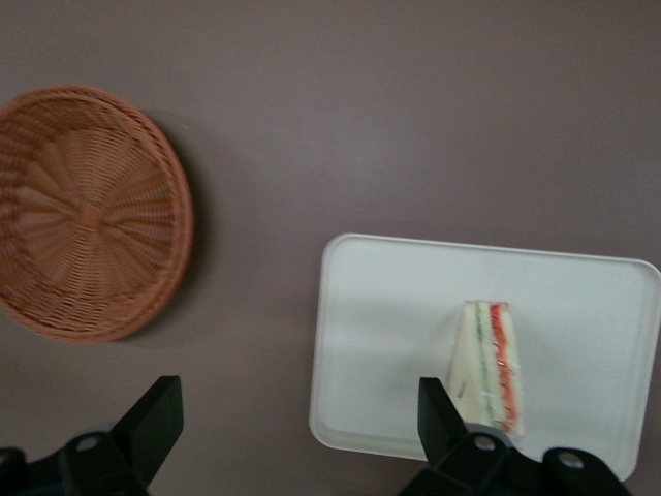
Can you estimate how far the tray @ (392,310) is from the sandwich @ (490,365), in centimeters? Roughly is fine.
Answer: 12 centimeters
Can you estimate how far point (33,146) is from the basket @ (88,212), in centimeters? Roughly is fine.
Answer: 10 centimeters
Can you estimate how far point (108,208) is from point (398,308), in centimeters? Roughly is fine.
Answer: 37 centimeters
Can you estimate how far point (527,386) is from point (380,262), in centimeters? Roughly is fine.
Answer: 22 centimeters
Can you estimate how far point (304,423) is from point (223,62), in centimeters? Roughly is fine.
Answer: 45 centimeters
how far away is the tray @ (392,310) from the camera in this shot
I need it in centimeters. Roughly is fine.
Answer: 48 centimeters
